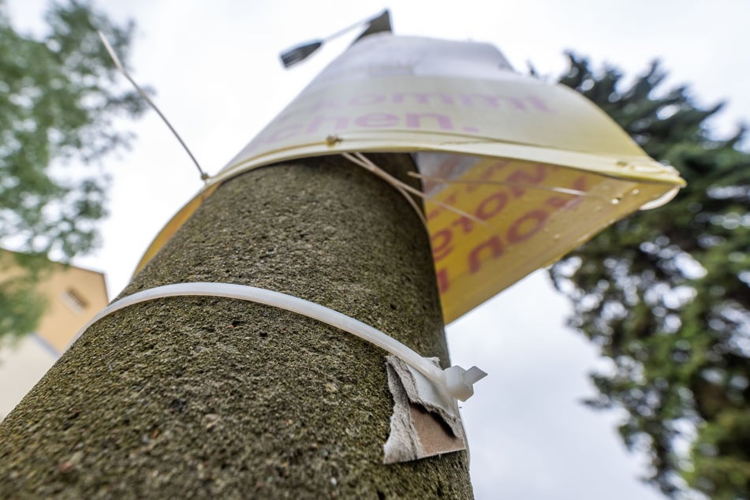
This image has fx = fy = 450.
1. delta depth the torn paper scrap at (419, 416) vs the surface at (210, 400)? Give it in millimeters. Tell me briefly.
Approximately 24 millimetres.
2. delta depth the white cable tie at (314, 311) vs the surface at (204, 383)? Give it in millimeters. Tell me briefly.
Approximately 29 millimetres.
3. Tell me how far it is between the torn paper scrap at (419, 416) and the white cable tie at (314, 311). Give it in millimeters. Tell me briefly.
Approximately 57 millimetres.
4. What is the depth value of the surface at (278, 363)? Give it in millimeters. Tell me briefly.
It's 160 millimetres away.
